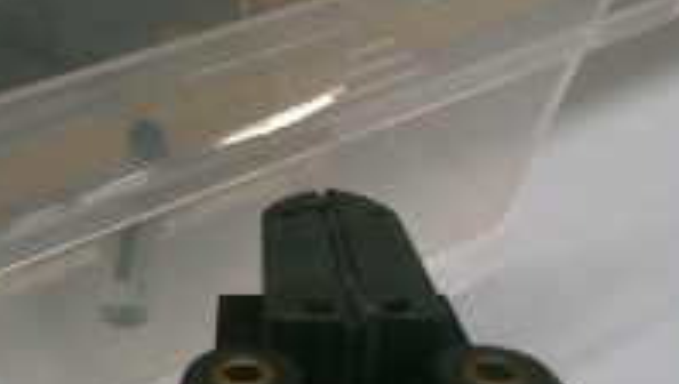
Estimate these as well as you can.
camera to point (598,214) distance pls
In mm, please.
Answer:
I'd estimate 217 mm.
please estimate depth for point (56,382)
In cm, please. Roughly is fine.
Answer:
Roughly 13 cm from the viewpoint.
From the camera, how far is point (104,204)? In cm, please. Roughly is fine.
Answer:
It's about 8 cm away.
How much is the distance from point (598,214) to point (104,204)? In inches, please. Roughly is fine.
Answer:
The distance is about 7 in.
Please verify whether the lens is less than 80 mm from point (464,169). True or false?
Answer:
False
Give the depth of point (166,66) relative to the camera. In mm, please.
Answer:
Roughly 79 mm from the viewpoint.
